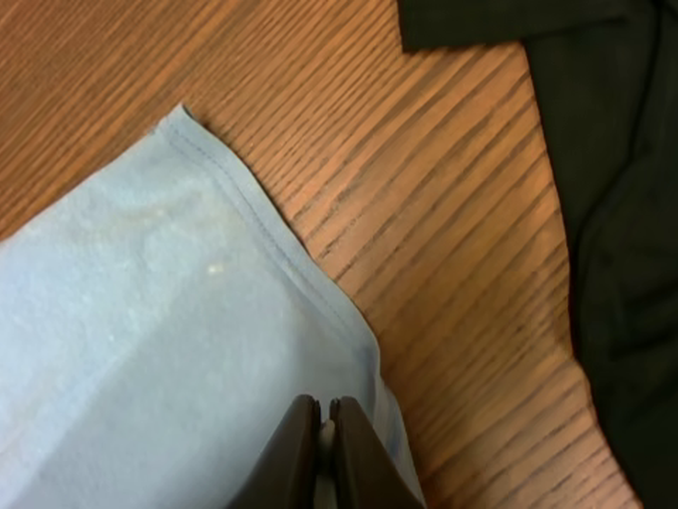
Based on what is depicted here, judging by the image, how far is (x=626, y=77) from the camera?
18.8 cm

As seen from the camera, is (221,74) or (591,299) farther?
(221,74)

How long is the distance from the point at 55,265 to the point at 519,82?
0.224 meters

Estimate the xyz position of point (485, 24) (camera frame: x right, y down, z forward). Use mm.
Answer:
(61, -97, 194)

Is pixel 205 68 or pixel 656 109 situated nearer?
pixel 656 109

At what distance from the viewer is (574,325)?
19.3cm

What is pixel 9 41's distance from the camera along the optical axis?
21.8 cm

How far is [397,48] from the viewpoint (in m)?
0.202

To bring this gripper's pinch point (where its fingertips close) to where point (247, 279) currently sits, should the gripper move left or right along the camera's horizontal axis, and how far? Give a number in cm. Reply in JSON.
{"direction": "left", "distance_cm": 3.7}

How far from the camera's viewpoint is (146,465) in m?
0.206

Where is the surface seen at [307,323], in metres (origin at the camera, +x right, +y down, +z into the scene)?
(-0.014, 0.030, 0.200)

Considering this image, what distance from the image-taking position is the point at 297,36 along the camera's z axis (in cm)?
20.6

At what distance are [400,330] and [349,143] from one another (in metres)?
0.085

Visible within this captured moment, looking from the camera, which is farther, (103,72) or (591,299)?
(103,72)

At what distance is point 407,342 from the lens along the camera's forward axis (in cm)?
19.9

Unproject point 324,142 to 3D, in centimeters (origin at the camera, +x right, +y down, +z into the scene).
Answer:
(-0.7, -5.0, 20.4)

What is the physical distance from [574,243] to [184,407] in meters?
0.183

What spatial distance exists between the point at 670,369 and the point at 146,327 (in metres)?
0.221

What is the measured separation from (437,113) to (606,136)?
6.9 cm

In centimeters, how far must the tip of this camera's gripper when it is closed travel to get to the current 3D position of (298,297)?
10.8

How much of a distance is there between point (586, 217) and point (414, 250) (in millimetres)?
71

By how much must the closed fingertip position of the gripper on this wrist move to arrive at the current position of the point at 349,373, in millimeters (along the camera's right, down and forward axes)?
(8, 17, 105)

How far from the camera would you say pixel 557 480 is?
194 millimetres

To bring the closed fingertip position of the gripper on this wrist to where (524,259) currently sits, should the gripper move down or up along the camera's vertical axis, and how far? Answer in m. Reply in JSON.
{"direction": "up", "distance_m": 0.032}

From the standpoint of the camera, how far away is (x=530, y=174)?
19.6 centimetres
